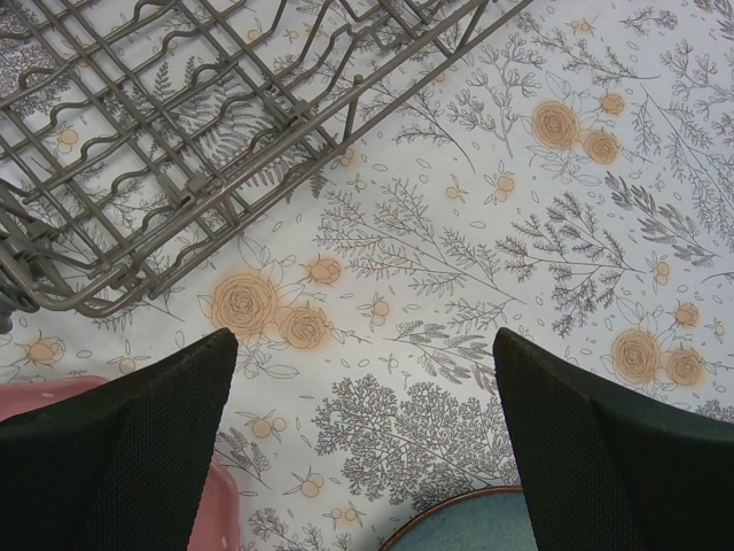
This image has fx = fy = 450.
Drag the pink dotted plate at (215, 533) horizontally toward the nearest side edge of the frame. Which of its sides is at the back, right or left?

right

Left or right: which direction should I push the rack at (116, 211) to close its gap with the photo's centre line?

right

